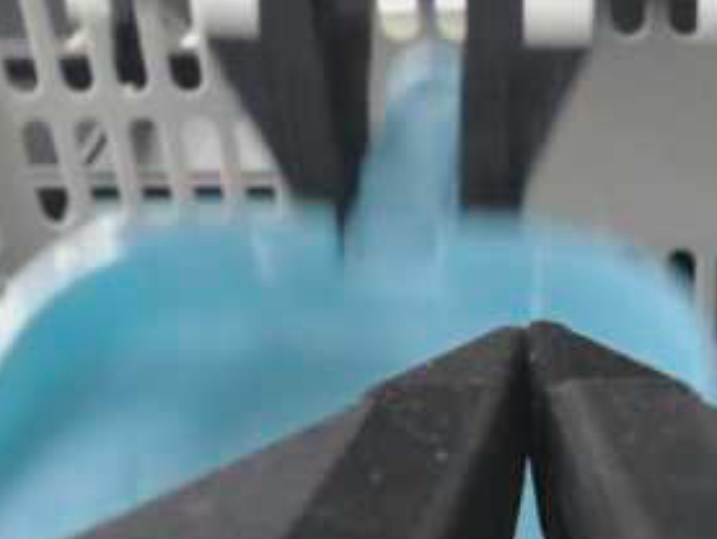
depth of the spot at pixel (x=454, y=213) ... 32.3 centimetres
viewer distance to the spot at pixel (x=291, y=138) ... 31.8 centimetres
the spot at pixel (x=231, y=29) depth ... 30.5 centimetres
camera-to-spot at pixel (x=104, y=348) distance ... 33.0 centimetres
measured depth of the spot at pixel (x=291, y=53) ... 30.7 centimetres
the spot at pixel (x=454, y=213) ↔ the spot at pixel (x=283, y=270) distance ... 3.4 centimetres
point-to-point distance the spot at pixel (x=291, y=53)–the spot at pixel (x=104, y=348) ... 7.0 centimetres
